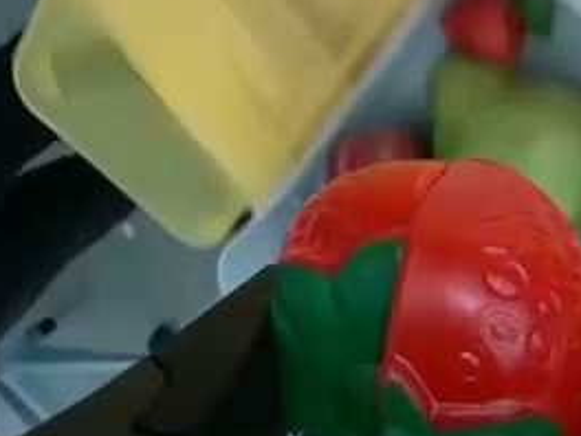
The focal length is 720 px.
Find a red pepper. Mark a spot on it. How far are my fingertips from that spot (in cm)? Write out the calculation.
Where the fingertips would meet: at (439, 304), depth: about 10.9 cm
Red pepper: at (485, 29), depth: about 29.0 cm
Forward = object depth - fingertip depth = 29.0 - 10.9 = 18.1 cm
Right of the fingertips: about 3.6 cm
Down from the fingertips: about -8.0 cm
Straight-line distance = sqrt(forward^2 + right^2 + down^2) = sqrt(18.1^2 + 3.6^2 + (-8.0)^2) = 20.1 cm
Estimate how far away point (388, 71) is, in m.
0.315
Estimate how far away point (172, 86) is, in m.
0.385
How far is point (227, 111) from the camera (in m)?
0.379
